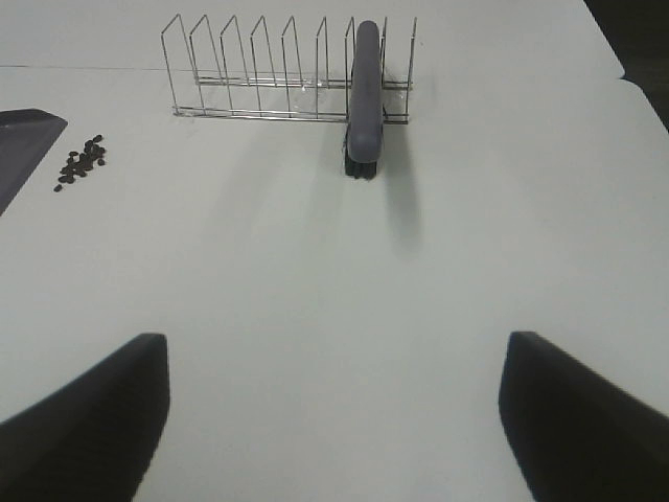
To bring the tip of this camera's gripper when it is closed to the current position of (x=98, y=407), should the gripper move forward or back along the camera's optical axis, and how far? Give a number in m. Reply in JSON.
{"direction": "back", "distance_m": 0.035}

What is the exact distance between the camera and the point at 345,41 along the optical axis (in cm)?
75.1

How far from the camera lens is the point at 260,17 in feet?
2.83

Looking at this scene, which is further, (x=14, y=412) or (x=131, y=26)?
(x=131, y=26)

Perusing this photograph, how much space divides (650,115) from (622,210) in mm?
199

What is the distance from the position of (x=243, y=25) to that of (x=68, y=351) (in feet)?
2.02

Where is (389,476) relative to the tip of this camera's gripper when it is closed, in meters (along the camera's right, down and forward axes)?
(0.035, 0.128, 0.224)

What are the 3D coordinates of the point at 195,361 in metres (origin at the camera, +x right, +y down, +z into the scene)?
(-0.108, 0.100, 0.410)

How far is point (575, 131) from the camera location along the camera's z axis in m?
0.62

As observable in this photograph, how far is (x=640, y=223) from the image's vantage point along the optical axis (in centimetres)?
51.0

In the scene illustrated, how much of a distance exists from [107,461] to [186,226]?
1.473 ft

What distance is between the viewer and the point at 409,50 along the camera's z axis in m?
0.79

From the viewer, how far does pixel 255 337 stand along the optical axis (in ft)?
1.40

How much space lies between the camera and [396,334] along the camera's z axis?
424mm

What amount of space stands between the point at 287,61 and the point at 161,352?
2.338 feet

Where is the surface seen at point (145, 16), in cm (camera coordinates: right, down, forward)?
(-31.7, -36.4, 88.6)

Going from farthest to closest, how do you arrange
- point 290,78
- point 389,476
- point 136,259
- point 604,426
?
point 290,78, point 136,259, point 389,476, point 604,426

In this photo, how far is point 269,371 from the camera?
40.2cm

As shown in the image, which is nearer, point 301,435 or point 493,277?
point 301,435

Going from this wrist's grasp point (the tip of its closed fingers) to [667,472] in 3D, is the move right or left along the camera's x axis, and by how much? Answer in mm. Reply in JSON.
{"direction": "right", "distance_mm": 43}

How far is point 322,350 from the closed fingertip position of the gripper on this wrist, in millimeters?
301

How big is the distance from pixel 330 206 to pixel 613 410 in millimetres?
461

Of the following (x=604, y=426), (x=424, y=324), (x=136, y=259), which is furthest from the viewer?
(x=136, y=259)

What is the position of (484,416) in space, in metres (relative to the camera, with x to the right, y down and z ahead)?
(0.106, 0.130, 0.372)

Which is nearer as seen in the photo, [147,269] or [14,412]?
[14,412]

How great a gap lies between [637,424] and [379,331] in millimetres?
350

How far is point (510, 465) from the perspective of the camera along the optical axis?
0.35 m
